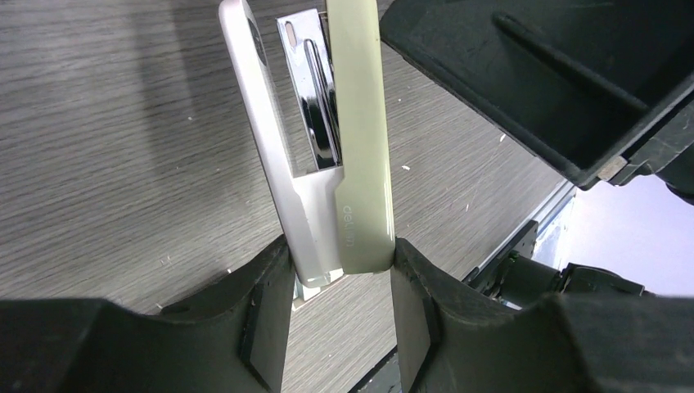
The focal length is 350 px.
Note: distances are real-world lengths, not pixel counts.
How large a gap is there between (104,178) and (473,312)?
134mm

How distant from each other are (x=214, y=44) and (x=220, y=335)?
12.4cm

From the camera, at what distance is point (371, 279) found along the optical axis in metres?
0.272

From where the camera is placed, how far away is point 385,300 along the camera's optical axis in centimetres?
29.6

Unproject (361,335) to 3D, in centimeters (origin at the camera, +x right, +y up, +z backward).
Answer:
(1.2, -11.2, -28.6)

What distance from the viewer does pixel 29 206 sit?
4.62 inches

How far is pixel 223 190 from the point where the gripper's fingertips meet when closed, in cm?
6.1

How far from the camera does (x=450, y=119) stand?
11.17 inches

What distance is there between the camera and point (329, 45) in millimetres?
114

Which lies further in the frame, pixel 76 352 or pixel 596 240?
pixel 596 240

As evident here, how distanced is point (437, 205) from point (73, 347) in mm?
297

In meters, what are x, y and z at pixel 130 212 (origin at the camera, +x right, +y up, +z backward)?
(-0.086, -0.006, -0.140)

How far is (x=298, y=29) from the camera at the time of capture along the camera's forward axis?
0.115m

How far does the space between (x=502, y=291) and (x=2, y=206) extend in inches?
18.70

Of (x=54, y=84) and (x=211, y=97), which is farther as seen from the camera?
(x=211, y=97)

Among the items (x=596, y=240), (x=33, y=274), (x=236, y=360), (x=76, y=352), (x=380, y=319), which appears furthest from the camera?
(x=596, y=240)

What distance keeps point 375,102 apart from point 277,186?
0.042m

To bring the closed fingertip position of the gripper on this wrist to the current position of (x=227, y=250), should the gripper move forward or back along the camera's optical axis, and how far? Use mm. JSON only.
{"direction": "forward", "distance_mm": 26}

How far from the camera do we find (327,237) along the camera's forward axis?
12.2 cm

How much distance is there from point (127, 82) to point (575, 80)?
147 millimetres

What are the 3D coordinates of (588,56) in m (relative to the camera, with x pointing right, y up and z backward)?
(0.069, 0.040, -0.100)

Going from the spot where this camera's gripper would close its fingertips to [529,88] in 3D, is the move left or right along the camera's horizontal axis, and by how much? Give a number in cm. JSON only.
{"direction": "right", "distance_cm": 5.8}

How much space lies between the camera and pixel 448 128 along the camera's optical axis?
287 millimetres

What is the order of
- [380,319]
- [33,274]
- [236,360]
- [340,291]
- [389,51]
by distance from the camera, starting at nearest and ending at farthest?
[236,360]
[33,274]
[389,51]
[340,291]
[380,319]

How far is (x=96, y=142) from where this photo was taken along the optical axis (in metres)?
0.125

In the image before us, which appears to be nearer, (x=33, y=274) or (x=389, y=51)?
(x=33, y=274)

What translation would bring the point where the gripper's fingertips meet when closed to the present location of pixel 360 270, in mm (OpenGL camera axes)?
(8, -7, 25)
